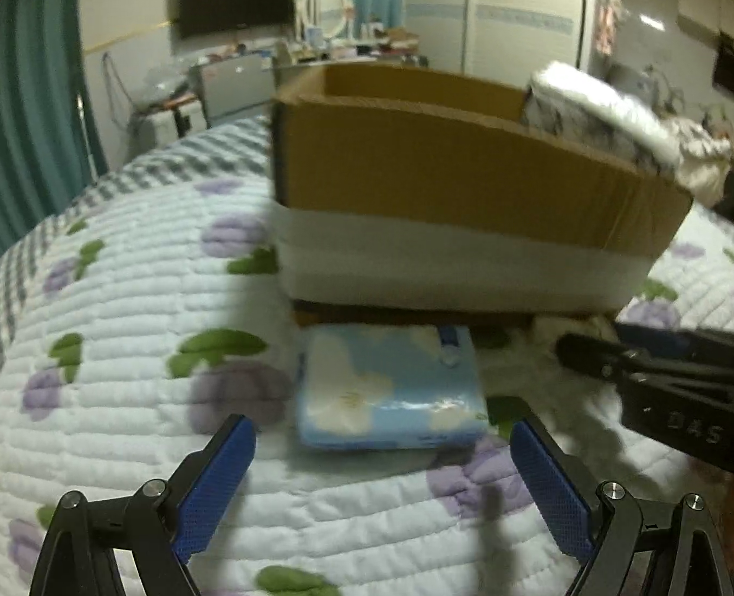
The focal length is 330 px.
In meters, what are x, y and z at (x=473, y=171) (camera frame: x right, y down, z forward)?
(0.036, -0.044, 0.106)

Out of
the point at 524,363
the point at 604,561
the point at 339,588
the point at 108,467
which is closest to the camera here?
the point at 604,561

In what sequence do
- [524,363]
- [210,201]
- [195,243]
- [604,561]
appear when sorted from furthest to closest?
[210,201] > [195,243] > [524,363] > [604,561]

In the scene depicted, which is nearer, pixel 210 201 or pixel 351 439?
pixel 351 439

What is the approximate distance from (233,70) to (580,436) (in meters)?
1.807

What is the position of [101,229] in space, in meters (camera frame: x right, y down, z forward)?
(-0.227, -0.065, 0.216)

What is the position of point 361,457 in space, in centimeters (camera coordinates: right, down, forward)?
(-0.3, 6.3, 12.2)

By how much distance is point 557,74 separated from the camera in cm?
12.0

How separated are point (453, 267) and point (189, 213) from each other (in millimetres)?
202

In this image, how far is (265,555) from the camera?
0.094 metres

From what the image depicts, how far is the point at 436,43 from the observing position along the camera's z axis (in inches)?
76.29

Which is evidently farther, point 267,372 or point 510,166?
point 267,372

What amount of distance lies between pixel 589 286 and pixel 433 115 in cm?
12.0

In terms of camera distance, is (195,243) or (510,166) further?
(195,243)

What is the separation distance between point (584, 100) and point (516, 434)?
5.86 inches

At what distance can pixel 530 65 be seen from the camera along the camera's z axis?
157.8 cm

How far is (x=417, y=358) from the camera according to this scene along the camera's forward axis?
0.422ft

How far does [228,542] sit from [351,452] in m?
0.064

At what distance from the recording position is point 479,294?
14.5cm

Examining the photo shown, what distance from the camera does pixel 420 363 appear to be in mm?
127

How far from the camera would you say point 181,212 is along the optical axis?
0.227m

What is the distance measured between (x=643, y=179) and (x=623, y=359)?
0.080 m

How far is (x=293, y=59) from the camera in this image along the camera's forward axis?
60.96 inches
